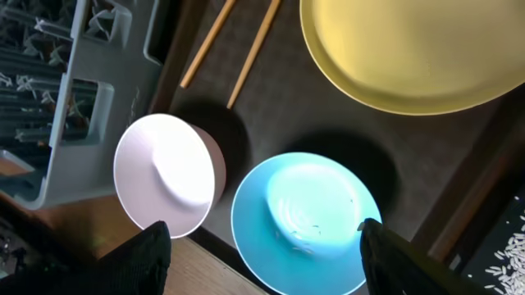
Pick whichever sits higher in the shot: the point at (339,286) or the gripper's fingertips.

the gripper's fingertips

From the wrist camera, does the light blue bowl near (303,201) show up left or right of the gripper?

right

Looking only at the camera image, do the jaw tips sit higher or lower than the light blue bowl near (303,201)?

lower

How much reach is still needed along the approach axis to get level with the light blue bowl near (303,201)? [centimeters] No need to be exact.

13

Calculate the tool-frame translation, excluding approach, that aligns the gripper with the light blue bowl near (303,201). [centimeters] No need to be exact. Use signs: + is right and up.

(4, -8)

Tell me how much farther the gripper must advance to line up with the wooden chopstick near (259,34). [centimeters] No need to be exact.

20

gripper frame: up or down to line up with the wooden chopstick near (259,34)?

up

